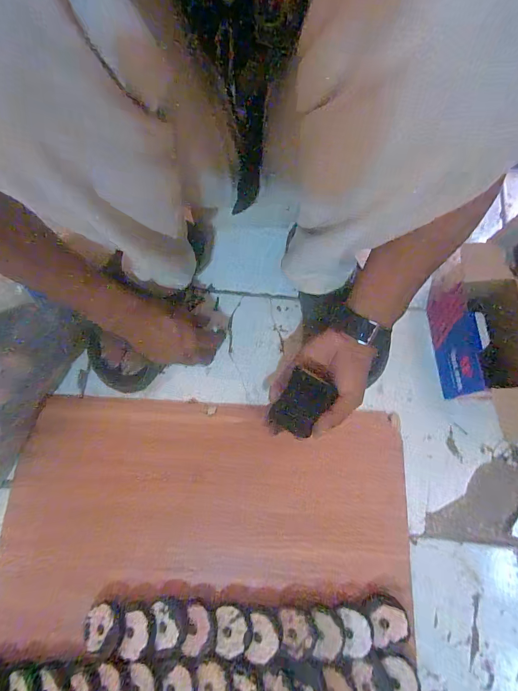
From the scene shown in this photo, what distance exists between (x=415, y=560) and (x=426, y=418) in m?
0.174

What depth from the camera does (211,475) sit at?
439mm

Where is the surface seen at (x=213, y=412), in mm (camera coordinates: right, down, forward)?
(-62, 92, 466)

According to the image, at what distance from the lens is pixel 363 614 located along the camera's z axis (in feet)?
1.234

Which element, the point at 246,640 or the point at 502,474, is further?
the point at 502,474

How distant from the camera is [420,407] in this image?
0.467m

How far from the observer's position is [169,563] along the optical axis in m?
0.402

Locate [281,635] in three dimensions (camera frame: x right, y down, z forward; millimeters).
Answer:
(24, 312, 367)

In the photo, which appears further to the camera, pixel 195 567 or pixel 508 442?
pixel 508 442

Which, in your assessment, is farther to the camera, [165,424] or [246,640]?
[165,424]

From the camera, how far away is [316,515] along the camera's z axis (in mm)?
418

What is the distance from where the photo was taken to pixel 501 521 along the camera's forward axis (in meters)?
0.434

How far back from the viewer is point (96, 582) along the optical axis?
1.299ft

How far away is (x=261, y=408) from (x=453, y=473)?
26.3 centimetres

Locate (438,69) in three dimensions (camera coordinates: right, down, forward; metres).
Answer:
(0.091, -0.140, 0.173)

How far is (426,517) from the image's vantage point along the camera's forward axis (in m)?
0.430

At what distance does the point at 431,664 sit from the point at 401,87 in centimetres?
55.6

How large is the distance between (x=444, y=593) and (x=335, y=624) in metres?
0.145

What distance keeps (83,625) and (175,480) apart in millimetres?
173

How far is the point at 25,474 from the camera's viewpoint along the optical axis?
44.0cm

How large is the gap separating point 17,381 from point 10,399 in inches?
0.84
